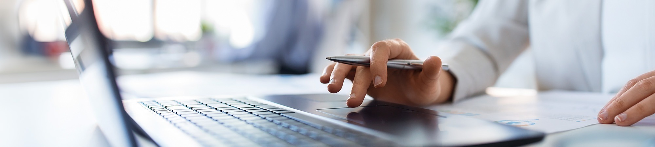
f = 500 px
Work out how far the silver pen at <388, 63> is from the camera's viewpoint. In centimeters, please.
52.1 centimeters
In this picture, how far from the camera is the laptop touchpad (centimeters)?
38.5 centimeters
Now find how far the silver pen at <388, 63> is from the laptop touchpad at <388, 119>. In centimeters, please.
14.4 centimeters
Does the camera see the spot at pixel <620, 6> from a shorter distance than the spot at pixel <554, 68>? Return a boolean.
true
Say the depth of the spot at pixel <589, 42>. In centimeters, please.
70.8 centimeters
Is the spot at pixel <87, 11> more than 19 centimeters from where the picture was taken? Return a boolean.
true
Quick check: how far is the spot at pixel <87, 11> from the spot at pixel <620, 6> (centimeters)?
61.7 centimeters
